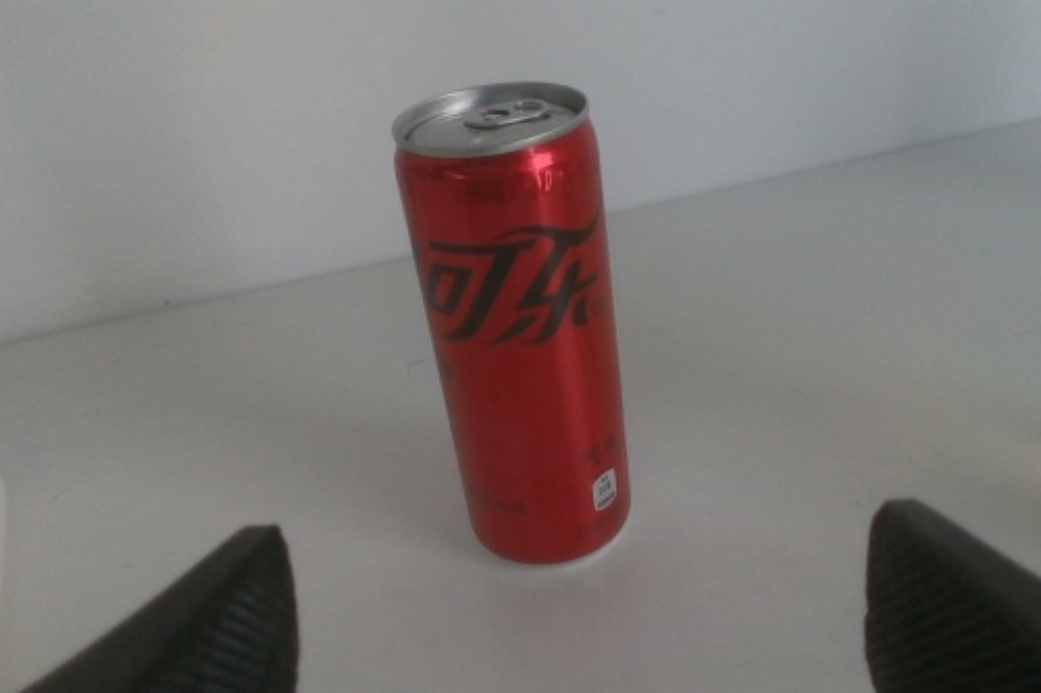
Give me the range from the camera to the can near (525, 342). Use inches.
roughly 10.2 inches

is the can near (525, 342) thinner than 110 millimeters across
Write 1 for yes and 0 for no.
1

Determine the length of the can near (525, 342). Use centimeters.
roughly 15.1 centimeters

